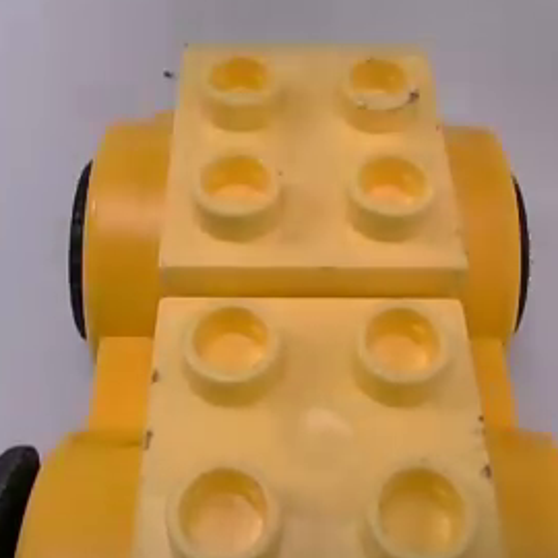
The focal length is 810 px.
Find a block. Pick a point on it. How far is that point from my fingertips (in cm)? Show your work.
Where the fingertips would meet: pixel (312, 490), depth ≈ 9.5 cm
Block: pixel (319, 534), depth ≈ 7.0 cm
Forward = object depth − fingertip depth = 7.0 − 9.5 = -2.5 cm
Right of the fingertips ≈ 0.0 cm
Down from the fingertips ≈ -0.5 cm
Distance = √(forward² + right² + down²) = √((-2.5)² + 0.0² + (-0.5)²) = 2.5 cm
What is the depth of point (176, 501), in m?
0.070
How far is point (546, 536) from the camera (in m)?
0.075
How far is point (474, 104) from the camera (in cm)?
16.3
